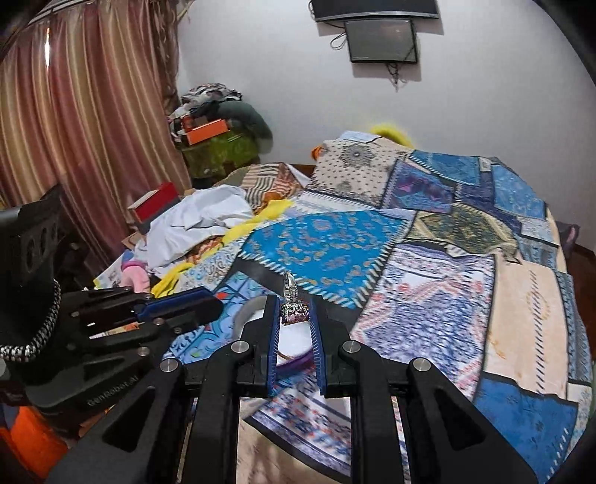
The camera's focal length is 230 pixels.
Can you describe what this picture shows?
A black robotic gripper holds a small, ornate silvery object in front of a bed with a colourful patchwork cover, with piles of clothes and a striped curtain to the left.
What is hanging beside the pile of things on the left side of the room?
A striped curtain.
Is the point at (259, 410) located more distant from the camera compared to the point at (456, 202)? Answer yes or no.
No
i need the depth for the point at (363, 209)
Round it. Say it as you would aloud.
Fifty-four centimetres
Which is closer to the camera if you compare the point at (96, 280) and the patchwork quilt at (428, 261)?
The patchwork quilt at (428, 261)
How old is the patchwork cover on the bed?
I can't tell its age from the photo.
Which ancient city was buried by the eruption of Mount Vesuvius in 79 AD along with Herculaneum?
Pompeii was buried along with Herculaneum.
